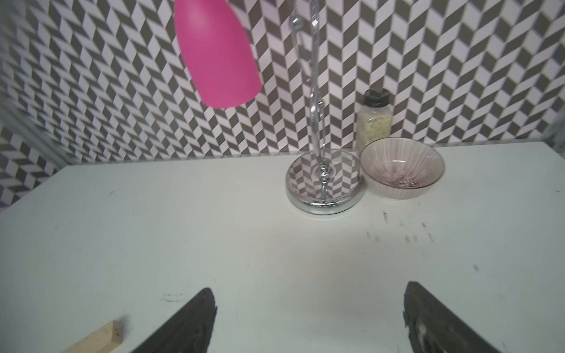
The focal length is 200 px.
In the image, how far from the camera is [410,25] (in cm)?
30.3

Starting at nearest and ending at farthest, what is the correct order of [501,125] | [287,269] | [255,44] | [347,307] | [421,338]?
[421,338]
[347,307]
[287,269]
[255,44]
[501,125]

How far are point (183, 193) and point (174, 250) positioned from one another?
129 millimetres

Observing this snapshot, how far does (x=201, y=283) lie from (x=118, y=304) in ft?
0.362

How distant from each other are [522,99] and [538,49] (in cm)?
7.8

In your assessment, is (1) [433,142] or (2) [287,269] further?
(1) [433,142]

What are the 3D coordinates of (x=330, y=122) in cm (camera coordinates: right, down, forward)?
(5.7, -13.1, 42.2)

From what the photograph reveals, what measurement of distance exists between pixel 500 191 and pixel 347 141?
26.8 cm

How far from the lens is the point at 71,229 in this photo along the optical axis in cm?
36.5

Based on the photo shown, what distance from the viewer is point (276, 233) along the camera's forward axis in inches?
11.92

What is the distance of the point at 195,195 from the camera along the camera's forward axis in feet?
1.263

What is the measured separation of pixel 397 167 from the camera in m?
0.336

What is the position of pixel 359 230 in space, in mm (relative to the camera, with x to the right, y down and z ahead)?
(81, 59, 289)

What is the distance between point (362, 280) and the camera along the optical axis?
9.46 inches

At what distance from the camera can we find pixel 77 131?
1.528 ft

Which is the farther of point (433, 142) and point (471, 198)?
point (433, 142)

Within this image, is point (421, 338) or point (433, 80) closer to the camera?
point (421, 338)

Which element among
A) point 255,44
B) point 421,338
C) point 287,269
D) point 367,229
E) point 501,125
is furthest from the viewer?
point 501,125

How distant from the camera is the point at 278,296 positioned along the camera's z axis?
9.38 inches

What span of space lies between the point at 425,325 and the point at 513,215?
32.0 cm

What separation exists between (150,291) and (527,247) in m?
0.491

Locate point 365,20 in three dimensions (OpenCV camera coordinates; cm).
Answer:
(9.5, -24.4, 30.5)

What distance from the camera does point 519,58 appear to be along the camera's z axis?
31.8 cm
